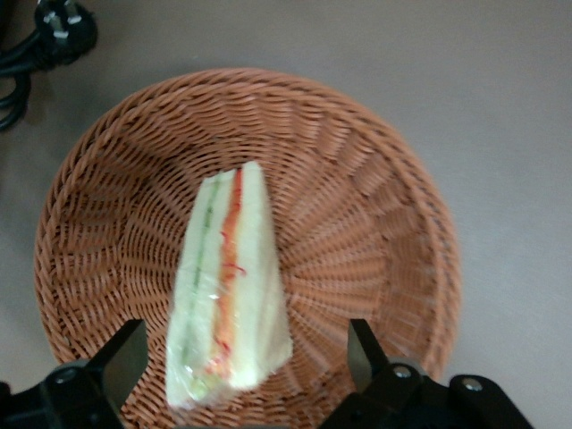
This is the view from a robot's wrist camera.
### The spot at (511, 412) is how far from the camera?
91 millimetres

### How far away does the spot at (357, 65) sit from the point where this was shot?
258 millimetres

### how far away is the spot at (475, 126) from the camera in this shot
257 millimetres

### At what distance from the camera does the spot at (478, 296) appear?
273 millimetres

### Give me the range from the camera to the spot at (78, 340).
258 millimetres

